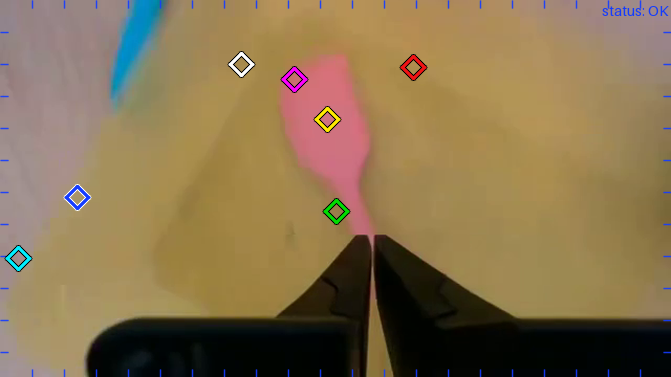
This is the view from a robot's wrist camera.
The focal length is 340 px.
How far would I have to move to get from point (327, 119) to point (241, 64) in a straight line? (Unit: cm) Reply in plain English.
I'd say 5.5 centimeters.
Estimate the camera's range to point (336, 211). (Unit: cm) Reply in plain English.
It's about 17.9 centimeters away.
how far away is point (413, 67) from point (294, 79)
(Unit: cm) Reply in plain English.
It's about 6.4 centimeters.
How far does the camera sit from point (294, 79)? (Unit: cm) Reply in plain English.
Somewhere near 18.1 centimeters.
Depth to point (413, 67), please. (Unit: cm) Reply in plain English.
Its depth is about 18.0 centimeters.
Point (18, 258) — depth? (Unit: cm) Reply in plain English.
Estimated at 18.1 centimeters.
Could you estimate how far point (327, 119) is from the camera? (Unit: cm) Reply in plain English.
Roughly 18.0 centimeters from the viewpoint.
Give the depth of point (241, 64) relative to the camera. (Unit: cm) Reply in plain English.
Point (241, 64) sits about 18.2 centimeters away.
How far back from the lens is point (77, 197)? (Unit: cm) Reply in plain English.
18.2 centimeters, roughly.
